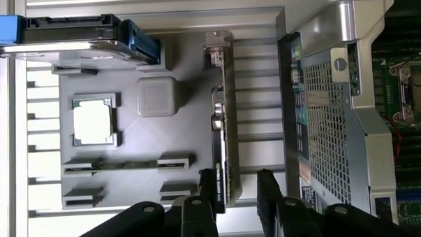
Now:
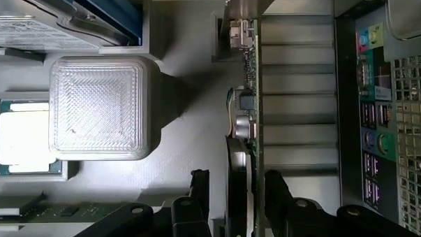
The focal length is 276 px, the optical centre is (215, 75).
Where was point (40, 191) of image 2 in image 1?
[99, 155]
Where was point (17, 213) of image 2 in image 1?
[90, 166]
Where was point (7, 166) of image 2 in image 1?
[80, 140]
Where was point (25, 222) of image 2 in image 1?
[96, 170]
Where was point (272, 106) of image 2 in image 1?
[242, 98]
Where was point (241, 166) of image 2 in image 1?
[218, 127]
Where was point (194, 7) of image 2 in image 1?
[190, 36]
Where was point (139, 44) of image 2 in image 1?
[158, 63]
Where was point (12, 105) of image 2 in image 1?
[80, 103]
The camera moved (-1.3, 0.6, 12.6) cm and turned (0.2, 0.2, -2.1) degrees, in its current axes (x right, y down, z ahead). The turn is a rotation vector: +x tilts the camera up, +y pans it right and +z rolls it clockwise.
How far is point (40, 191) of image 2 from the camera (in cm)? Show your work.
Match in image 1: (99, 155)
Lens distortion: small
Corrected for the turn = (99, 155) rotated by (-0.2, -0.2, 2.1) degrees = (95, 152)
Shift in x = 95 - 40 = 55 px
Pixels from centre = 95 - 215 = -120 px
Depth = (focal length * move right - pixels from centre * move ahead) / shift = (276 * (-1.3) - (-120) * 12.6) / 55 = (-358.8 - (-1512)) / 55 = 1153.2 / 55 = 21.0 cm
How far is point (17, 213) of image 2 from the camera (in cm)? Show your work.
Match in image 1: (90, 166)
Lens distortion: small
Corrected for the turn = (90, 166) rotated by (-0.2, -0.2, 2.1) degrees = (85, 163)
Shift in x = 85 - 17 = 68 px
Pixels from centre = 85 - 215 = -130 px
Depth = (focal length * move right - pixels from centre * move ahead) / shift = (276 * (-1.3) - (-130) * 12.6) / 68 = (-358.8 - (-1638)) / 68 = 1279.2 / 68 = 18.8 cm
